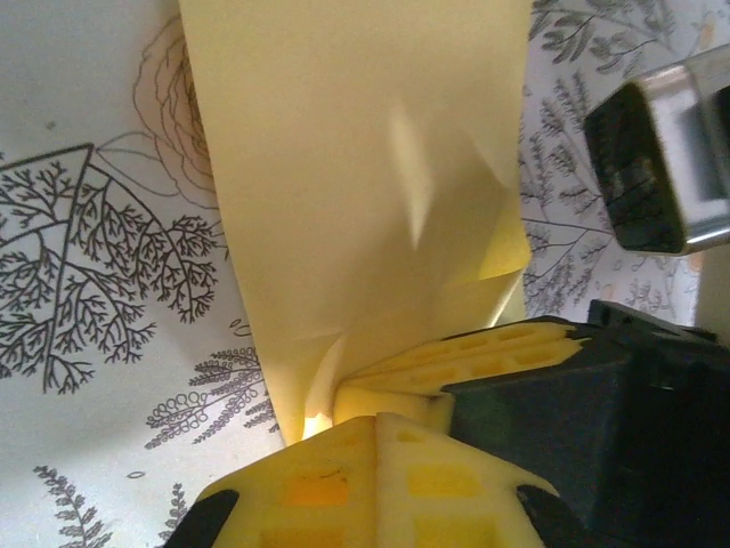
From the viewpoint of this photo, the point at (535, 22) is 137 mm away.
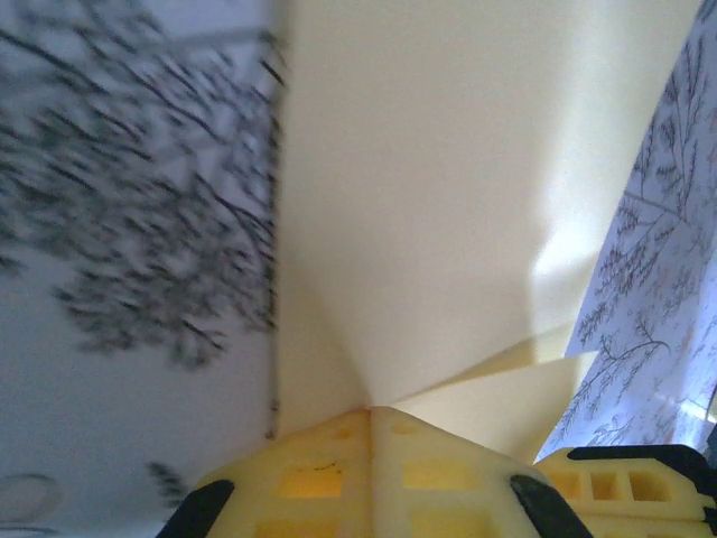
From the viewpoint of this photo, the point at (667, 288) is 198 mm away.
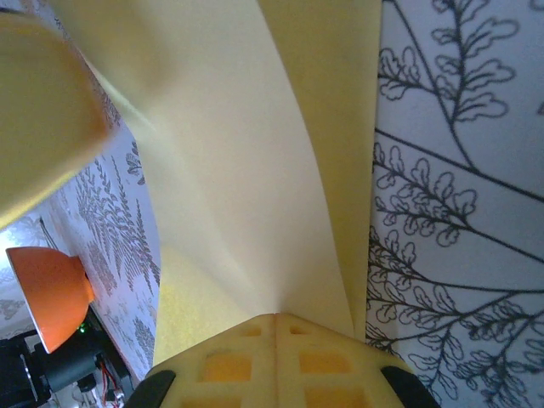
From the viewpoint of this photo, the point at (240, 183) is 84 mm away.
